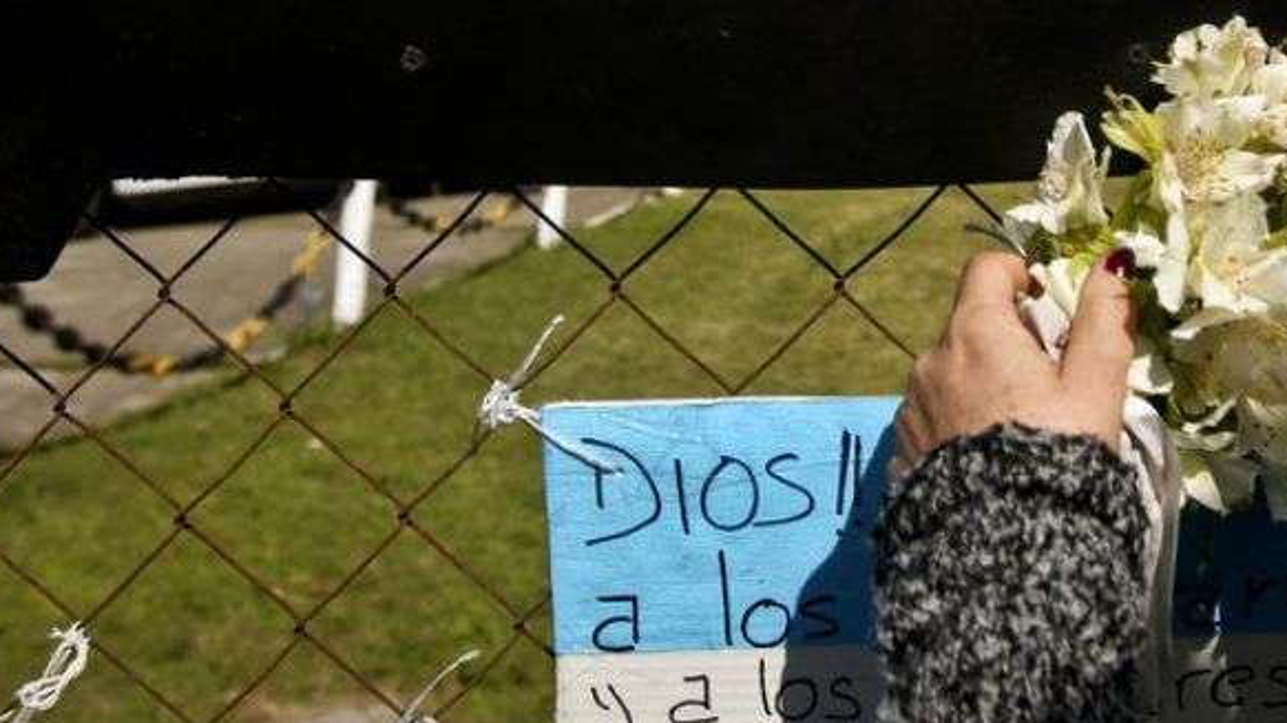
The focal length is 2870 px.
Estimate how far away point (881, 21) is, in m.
1.059
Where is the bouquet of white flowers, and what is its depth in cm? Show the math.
Position in the image: (1246, 250)
Edges: (1226, 23), (1272, 514)
Size in pixels = sqrt((1272 - 1226)^2 + (514 - 23)^2) = 493 px
Physical size: about 16.6 cm
Depth = focal length * physical size / size in pixels = 2870 * 16.6 / 493 = 96.6 cm
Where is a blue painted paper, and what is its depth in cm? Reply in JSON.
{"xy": [814, 511], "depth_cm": 112.1}
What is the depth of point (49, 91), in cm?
105.9
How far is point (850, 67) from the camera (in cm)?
106.9
